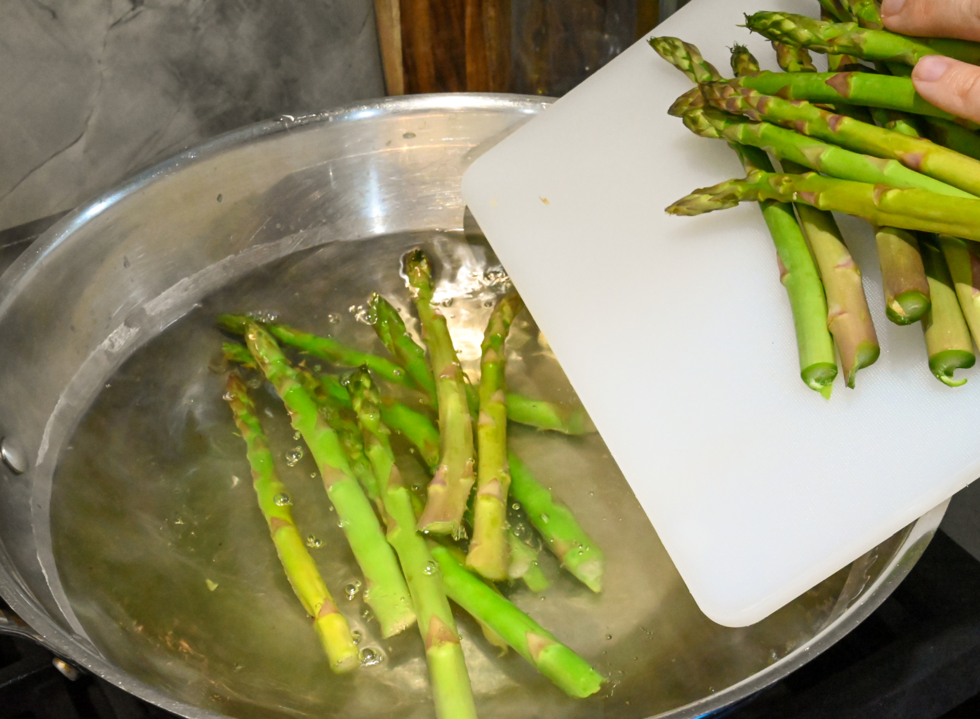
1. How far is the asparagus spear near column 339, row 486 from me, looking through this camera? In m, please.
0.409m
